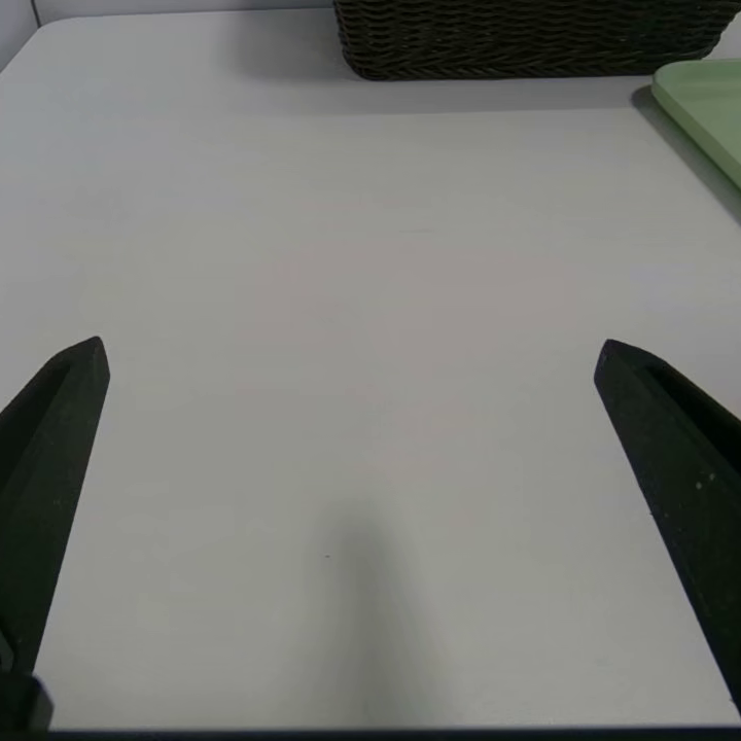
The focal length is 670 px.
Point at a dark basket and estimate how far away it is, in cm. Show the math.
Position in the image: (412, 39)
Opposite edges: (342, 39), (717, 39)
Size in the image = 717 − 342 = 375 px
Actual size ≈ 23.4 cm
Distance = focal length × actual size ÷ size in the image = 670 × 23.4 ÷ 375 = 41.8 cm
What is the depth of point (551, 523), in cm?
19.8
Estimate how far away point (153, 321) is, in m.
0.273
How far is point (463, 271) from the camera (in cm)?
28.8
